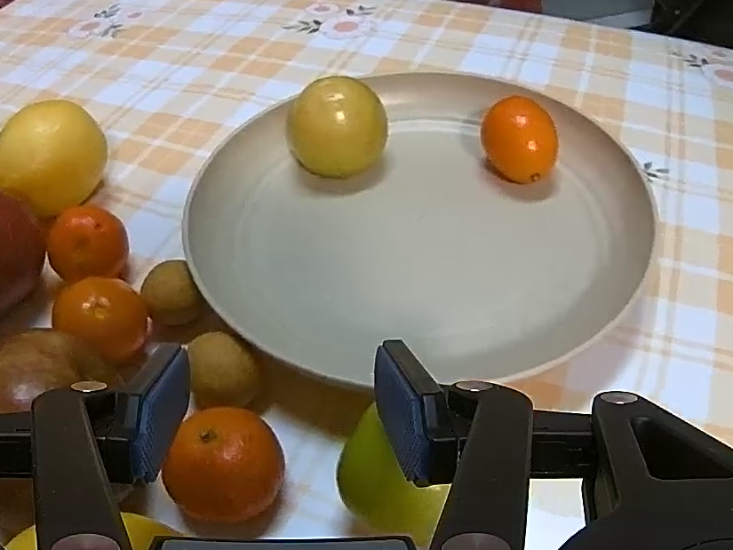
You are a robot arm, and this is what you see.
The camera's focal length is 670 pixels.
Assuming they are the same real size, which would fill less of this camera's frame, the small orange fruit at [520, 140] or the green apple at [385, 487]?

the small orange fruit

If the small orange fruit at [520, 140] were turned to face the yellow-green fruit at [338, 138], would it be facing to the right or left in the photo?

left

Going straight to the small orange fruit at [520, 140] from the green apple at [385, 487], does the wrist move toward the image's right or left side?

right

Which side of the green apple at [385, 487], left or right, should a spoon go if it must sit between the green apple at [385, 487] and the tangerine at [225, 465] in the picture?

left

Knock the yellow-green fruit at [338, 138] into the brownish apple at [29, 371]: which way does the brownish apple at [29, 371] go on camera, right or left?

left

